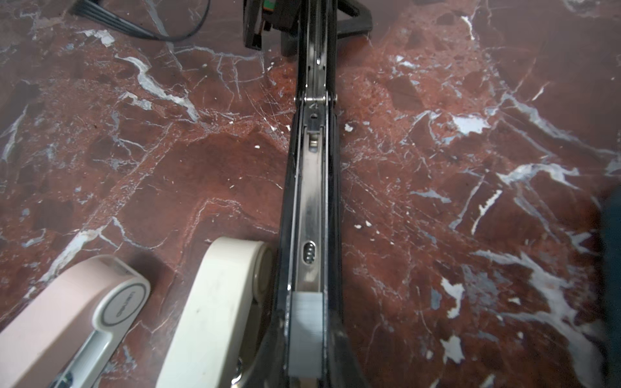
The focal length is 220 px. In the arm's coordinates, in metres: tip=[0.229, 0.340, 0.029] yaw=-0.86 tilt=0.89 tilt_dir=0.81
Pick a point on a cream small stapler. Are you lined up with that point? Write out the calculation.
Cream small stapler: at (218, 302)
Going straight down, the gripper lands at: (305, 317)
Offset right in the image ~ -0.032 m
Offset up in the image ~ 0.008 m
Image right, in the arm's axes = (cos(yaw), sin(yaw)) = (cos(-0.86), sin(-0.86)) = (0.652, -0.758)
Image up, in the arm's axes = (-sin(yaw), cos(yaw)) = (0.758, 0.652)
Move = offset right * image right + offset up * image up = -0.032 * (0.652, -0.758) + 0.008 * (0.758, 0.652) = (-0.015, 0.029) m
New position = tip + move = (0.229, 0.340) + (-0.015, 0.029) = (0.214, 0.369) m
Distance to move = sqrt((-0.015)**2 + 0.029**2) = 0.033 m
Lined up (within 0.02 m)? 0.033 >= 0.02, so no
